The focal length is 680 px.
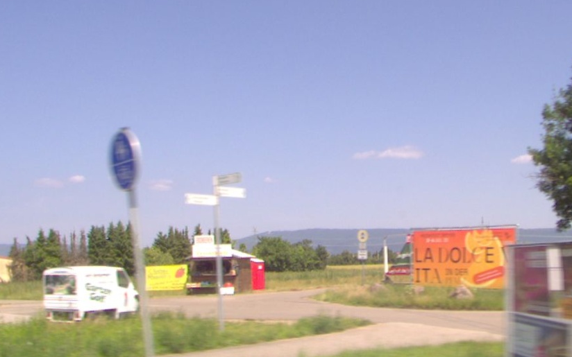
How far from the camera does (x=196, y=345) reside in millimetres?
12299

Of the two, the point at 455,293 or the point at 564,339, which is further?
the point at 455,293

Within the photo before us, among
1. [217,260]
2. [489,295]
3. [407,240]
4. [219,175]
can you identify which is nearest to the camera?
[219,175]

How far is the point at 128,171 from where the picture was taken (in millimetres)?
7391

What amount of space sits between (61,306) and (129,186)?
11.0 m

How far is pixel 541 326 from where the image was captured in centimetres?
794

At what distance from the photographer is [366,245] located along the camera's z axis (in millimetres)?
34640

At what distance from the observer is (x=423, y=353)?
10623mm

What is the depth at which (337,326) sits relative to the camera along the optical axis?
601 inches

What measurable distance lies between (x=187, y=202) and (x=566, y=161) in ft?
73.6

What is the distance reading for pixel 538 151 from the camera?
104 ft

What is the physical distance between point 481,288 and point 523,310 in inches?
792

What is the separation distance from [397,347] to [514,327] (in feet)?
10.1

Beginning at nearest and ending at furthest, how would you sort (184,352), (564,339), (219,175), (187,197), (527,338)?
(564,339) → (527,338) → (184,352) → (187,197) → (219,175)

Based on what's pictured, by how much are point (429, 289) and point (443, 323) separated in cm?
1022

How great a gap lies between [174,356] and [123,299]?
23.5 feet

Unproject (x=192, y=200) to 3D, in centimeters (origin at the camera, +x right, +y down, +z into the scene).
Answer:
(-191, 47, 1440)

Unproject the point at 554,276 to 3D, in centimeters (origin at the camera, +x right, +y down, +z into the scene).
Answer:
(350, 122, 855)

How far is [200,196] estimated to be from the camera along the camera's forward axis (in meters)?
14.6

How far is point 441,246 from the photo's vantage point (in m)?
29.6

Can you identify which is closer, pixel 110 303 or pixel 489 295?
pixel 110 303

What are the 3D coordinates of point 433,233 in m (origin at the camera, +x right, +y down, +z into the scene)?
(6.61, 2.33, 29.96)

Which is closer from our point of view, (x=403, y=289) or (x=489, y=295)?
(x=489, y=295)
